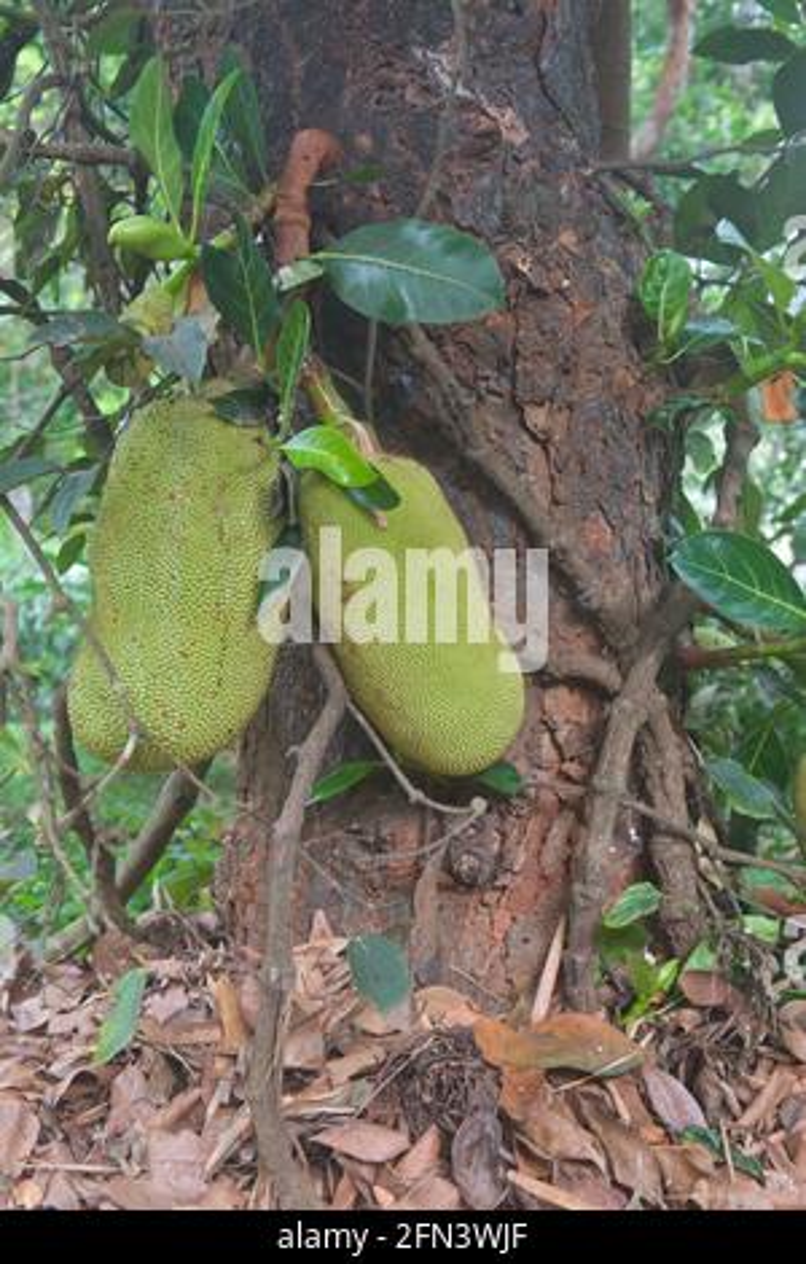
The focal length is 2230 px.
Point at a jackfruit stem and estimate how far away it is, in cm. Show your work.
Pixel: (334, 407)
Endpoints: (307, 364), (374, 455)
Span in the image = sqrt((374 - 307)^2 + (455 - 364)^2) = 113 px
Real span ≈ 11.3 cm
Distance = focal length * real span / span in the image = 2230 * 11.3 / 113 = 223.0 cm
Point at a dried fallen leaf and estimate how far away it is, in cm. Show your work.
Pixel: (560, 1044)
Endpoints: (476, 1039), (640, 1050)
Span in the image = sqrt((640 - 476)^2 + (1050 - 1039)^2) = 164 px
Real span ≈ 15.7 cm
Distance = focal length * real span / span in the image = 2230 * 15.7 / 164 = 213.5 cm
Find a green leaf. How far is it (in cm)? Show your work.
Pixel: (415, 272)
Endpoints: (315, 259), (503, 283)
Span in the image = sqrt((503 - 315)^2 + (283 - 259)^2) = 190 px
Real span ≈ 18.0 cm
Distance = focal length * real span / span in the image = 2230 * 18.0 / 190 = 211.3 cm
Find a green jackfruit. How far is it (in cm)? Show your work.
Pixel: (178, 587)
Endpoints: (157, 770), (200, 402)
Span in the image = sqrt((200 - 157)^2 + (770 - 402)^2) = 371 px
Real span ≈ 35.2 cm
Distance = focal length * real span / span in the image = 2230 * 35.2 / 371 = 211.6 cm
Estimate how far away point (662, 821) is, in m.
2.300
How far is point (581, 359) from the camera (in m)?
2.329
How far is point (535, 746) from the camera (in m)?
2.293
